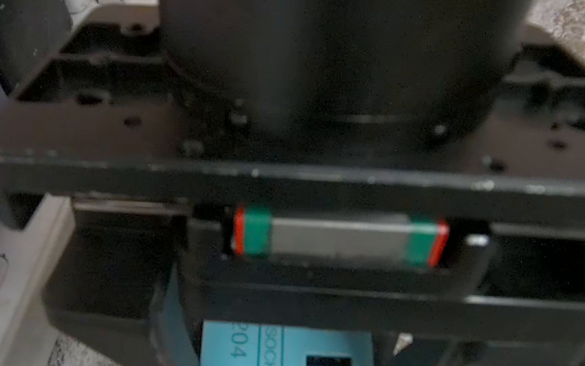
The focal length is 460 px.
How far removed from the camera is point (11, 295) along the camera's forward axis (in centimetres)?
12.8

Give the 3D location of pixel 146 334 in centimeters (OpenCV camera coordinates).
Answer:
(-2.7, 2.6, 7.8)

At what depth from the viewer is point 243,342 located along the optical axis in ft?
0.398

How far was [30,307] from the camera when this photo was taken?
0.428 feet

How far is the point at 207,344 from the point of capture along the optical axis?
0.120 metres

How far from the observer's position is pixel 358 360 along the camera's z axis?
0.122m

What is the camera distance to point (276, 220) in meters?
0.062

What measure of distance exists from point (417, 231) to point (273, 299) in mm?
24

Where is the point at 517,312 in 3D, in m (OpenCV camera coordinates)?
(0.035, 0.019, 0.074)

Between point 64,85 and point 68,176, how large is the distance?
0.026 metres

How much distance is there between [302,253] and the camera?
0.066 metres

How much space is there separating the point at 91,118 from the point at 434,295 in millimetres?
58

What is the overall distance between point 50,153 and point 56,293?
0.030 metres

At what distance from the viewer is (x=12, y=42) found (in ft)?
0.490

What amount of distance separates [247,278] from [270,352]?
5.9 centimetres

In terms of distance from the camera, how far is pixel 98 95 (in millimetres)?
77

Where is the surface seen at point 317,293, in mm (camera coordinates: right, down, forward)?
(4, 17, 71)

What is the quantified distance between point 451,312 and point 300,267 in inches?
1.00
